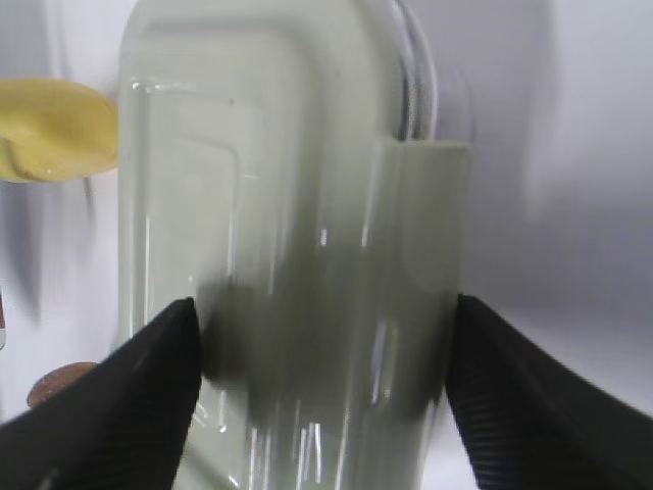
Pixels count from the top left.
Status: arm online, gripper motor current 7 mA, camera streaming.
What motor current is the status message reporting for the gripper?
The gripper motor current is reported as 7 mA.

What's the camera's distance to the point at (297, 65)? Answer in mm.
97

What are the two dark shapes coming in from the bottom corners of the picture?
The gripper's fingers

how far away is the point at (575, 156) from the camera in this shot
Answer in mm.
121

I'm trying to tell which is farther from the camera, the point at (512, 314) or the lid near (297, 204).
point at (512, 314)

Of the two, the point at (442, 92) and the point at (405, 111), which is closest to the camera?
point at (405, 111)

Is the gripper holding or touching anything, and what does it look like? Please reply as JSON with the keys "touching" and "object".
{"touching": true, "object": "pale grey-green plastic piece with rounded corners"}

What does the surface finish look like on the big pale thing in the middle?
Smooth and slightly shiny

